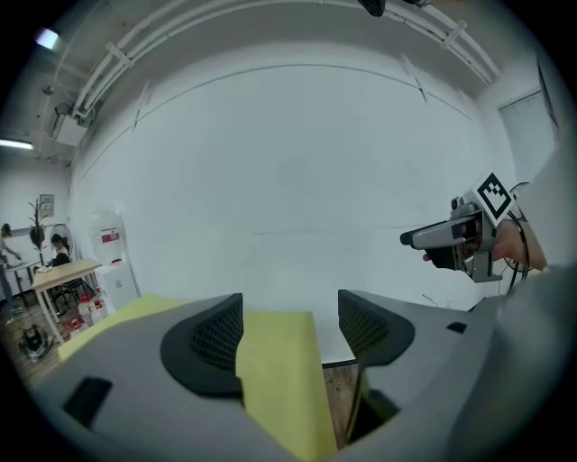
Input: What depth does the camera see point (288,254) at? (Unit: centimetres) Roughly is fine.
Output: approximately 67cm
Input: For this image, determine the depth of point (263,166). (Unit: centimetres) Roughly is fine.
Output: approximately 64cm
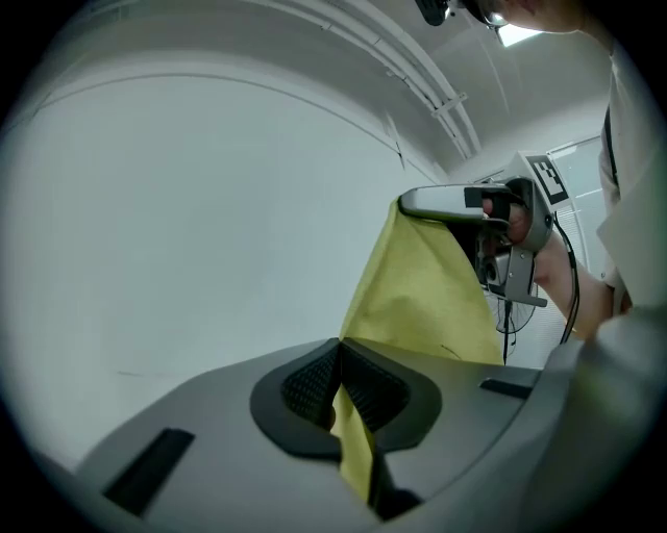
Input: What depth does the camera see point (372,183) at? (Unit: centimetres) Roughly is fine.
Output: approximately 68cm
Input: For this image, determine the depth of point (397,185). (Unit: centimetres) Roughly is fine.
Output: approximately 82cm
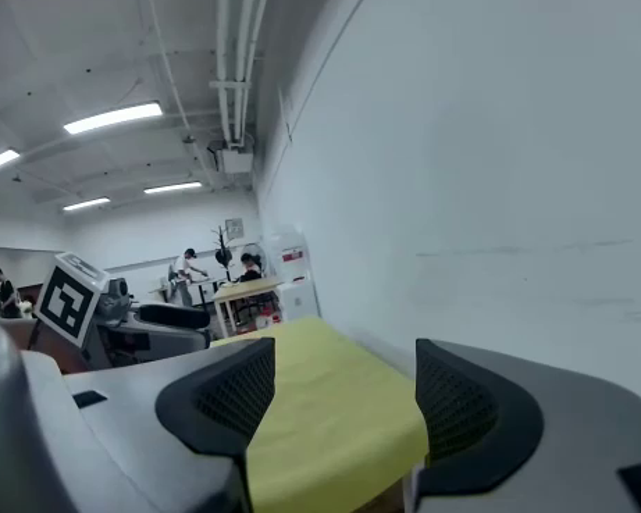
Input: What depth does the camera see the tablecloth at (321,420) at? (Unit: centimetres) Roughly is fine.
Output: approximately 44cm
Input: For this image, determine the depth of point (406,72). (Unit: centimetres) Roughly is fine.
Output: approximately 46cm
